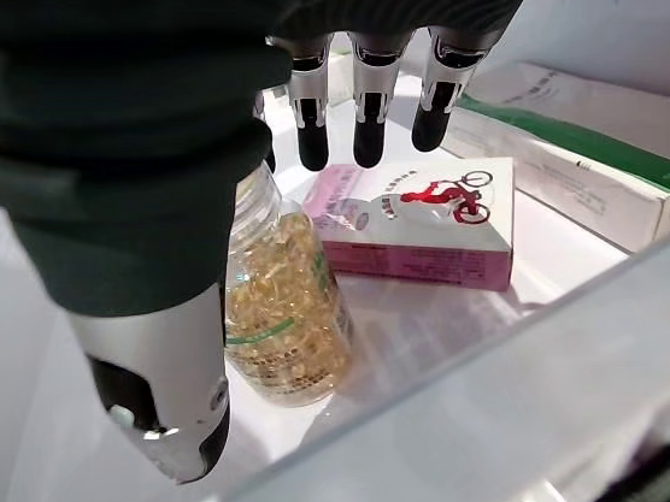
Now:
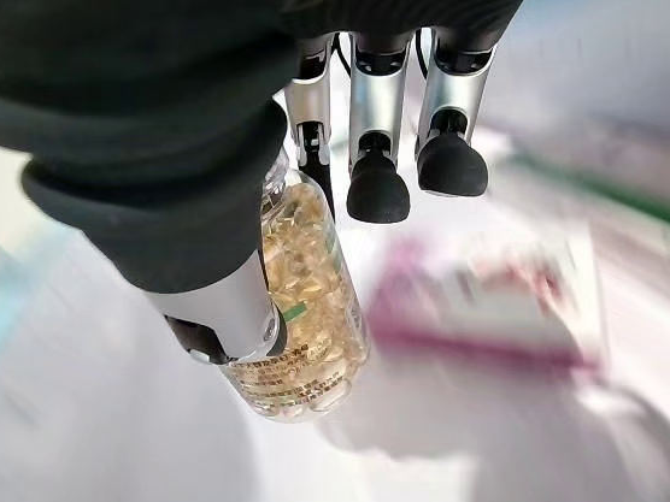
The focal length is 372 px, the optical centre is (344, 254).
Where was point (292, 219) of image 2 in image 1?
moved
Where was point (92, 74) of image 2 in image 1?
on the gripper
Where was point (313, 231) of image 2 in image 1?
moved
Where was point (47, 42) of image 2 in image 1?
on the gripper
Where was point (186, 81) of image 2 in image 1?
on the gripper
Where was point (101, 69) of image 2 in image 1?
on the gripper
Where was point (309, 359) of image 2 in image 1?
moved
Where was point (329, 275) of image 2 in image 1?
moved
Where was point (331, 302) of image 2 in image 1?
moved
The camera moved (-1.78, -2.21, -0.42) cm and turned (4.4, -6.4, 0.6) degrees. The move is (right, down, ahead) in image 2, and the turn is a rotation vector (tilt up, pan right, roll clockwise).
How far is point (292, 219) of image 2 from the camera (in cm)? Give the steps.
Match in image 1: it moved, so can't triangulate
Depth: about 9.4 cm
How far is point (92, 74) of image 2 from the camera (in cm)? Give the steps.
Match in image 1: it moves with the camera, so can't triangulate
Depth: about 3.7 cm
